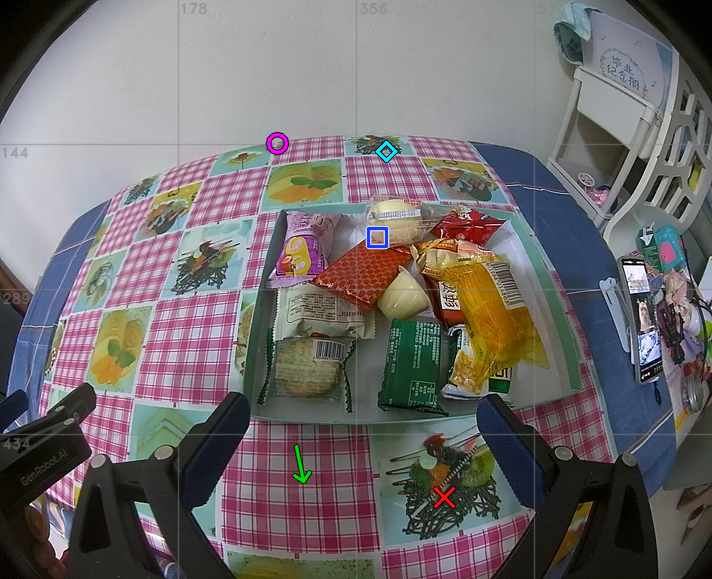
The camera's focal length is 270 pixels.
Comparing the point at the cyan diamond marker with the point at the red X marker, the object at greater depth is the point at the cyan diamond marker.
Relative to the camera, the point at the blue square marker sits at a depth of 26 centimeters.
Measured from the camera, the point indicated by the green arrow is 18 centimeters away.
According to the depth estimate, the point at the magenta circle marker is 42 centimeters from the camera.
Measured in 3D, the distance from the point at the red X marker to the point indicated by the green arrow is 11 centimeters.
